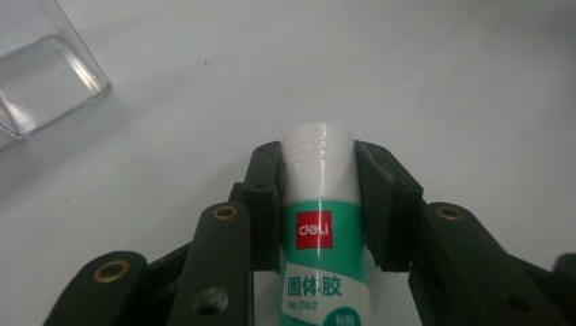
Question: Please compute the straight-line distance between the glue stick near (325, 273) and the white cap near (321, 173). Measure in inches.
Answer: Between the glue stick near (325, 273) and the white cap near (321, 173), the distance is 1.0in.

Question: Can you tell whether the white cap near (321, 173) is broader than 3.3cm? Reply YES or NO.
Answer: NO

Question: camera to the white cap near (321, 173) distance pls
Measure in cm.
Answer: The distance from the camera to the white cap near (321, 173) is 8.0cm.

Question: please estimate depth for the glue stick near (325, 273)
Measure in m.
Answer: Relative to the camera, the glue stick near (325, 273) sits at a depth of 0.068m.

